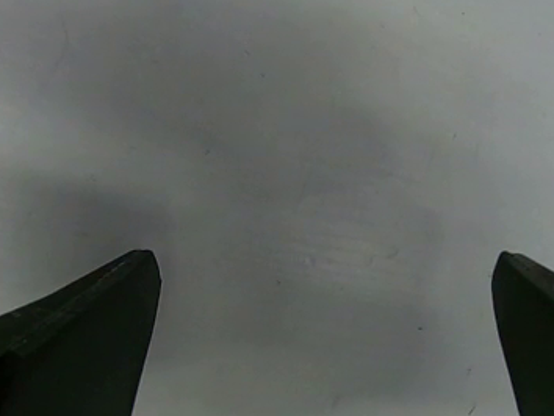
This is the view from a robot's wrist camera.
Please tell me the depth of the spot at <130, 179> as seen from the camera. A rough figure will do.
15cm

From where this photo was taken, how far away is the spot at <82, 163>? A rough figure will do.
15cm

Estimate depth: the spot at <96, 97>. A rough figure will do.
14cm

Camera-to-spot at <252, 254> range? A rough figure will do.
17cm

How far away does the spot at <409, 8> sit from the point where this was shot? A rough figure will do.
15cm

